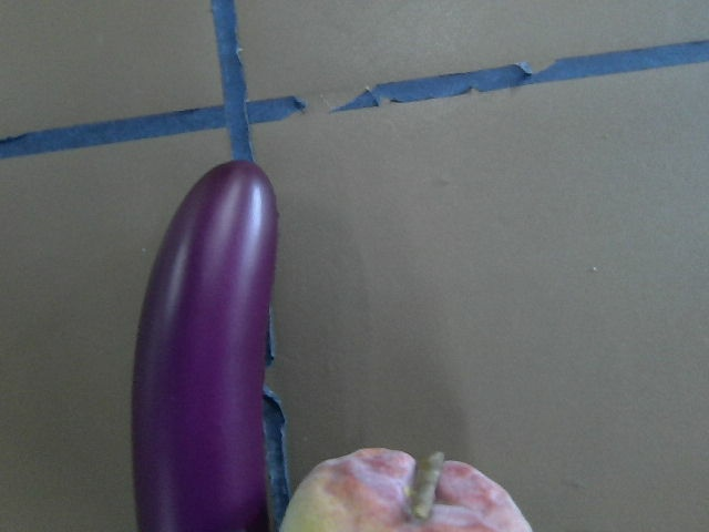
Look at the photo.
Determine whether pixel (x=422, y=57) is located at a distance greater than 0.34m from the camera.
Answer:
no
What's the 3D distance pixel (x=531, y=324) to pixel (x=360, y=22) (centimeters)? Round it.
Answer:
approx. 15cm
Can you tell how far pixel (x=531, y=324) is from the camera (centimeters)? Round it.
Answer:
approx. 20cm
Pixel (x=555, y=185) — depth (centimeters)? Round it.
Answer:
approx. 21cm
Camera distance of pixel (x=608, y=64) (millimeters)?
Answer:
approx. 223mm
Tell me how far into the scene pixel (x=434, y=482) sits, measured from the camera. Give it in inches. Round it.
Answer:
approx. 6in
